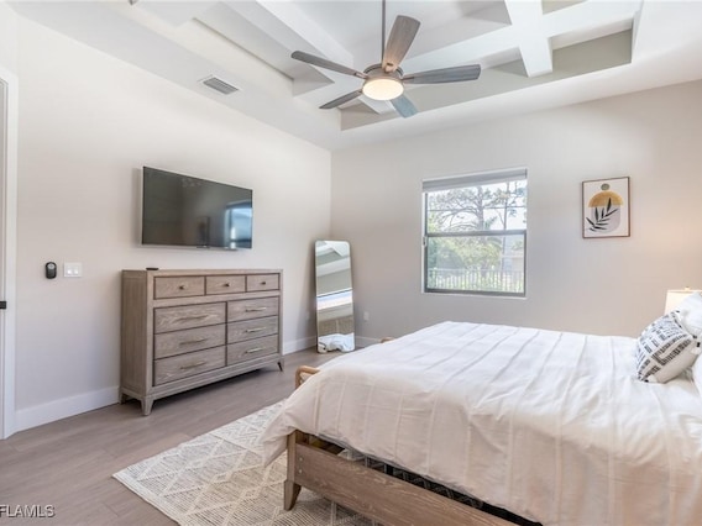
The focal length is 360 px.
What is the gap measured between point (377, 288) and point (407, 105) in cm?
259

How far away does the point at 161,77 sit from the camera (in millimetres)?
3343

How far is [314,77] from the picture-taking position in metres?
3.69

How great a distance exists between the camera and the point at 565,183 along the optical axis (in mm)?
3670

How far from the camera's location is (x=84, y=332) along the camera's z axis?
9.52 ft

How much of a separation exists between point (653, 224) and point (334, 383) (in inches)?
137

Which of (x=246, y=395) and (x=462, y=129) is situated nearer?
(x=246, y=395)

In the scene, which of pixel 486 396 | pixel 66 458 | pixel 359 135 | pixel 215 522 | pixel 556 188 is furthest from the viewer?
pixel 359 135

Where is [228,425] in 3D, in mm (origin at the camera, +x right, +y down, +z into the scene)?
(-874, 1161, 2626)

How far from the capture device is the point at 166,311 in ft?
9.66

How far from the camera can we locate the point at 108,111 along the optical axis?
3.02 metres

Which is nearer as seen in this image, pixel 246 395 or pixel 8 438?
pixel 8 438

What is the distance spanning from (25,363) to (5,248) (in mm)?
801

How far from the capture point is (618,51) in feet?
9.55

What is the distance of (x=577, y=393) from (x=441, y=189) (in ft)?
11.3

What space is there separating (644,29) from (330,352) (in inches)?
169

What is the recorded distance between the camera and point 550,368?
168 centimetres

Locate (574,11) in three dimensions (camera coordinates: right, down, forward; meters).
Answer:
(1.54, -1.73, 2.44)

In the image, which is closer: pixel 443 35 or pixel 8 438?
pixel 8 438

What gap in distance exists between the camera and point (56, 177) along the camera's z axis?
8.99 ft

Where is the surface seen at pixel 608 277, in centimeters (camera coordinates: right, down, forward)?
(254, 14, 347)

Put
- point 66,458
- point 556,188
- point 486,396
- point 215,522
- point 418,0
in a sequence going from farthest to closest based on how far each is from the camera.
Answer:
point 556,188 > point 418,0 > point 66,458 > point 215,522 > point 486,396

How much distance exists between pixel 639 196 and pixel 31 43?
5087 millimetres
